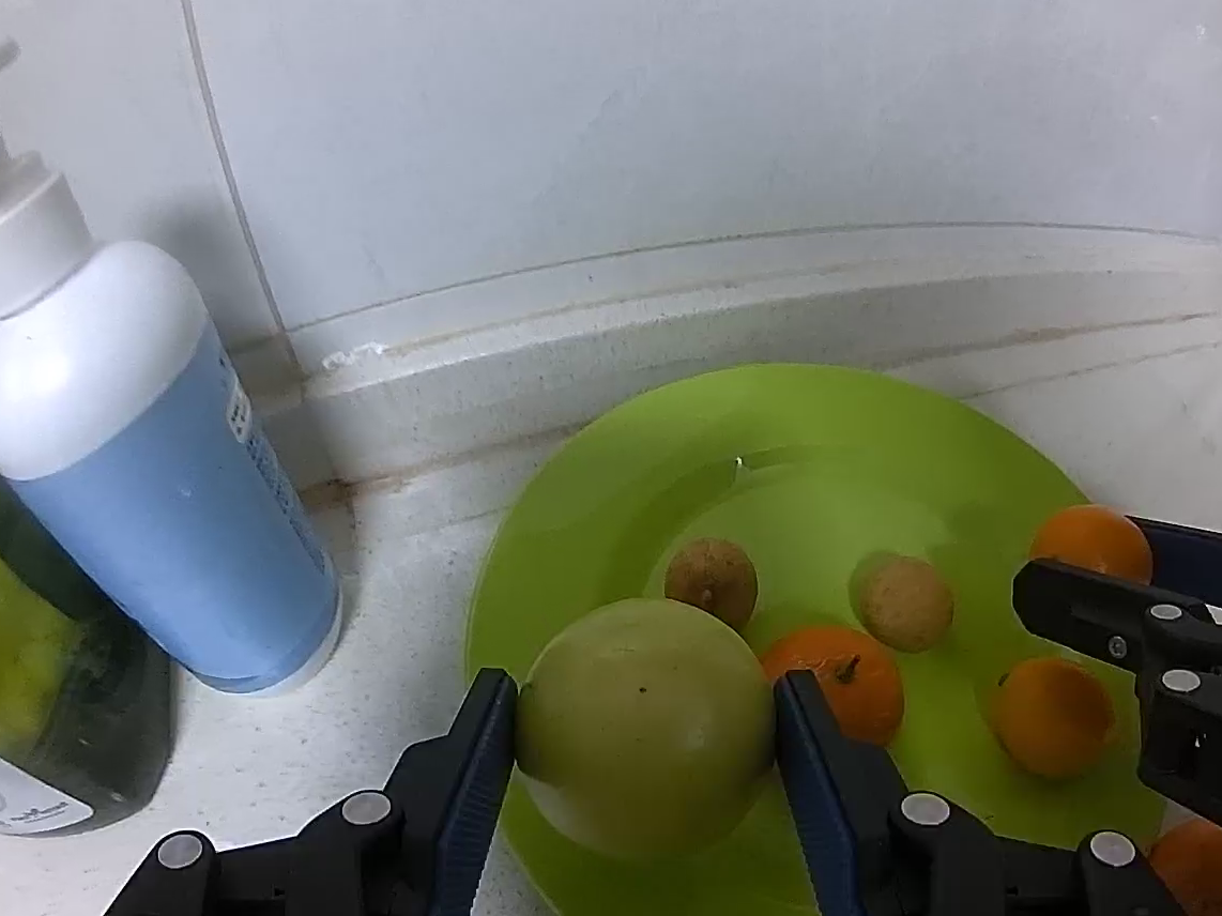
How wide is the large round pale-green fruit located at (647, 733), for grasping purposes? The large round pale-green fruit located at (647, 733): about 4.2 cm.
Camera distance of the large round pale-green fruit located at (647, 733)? The large round pale-green fruit located at (647, 733) sits about 9.3 cm away.
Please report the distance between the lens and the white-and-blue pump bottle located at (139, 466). About 9.7 cm.
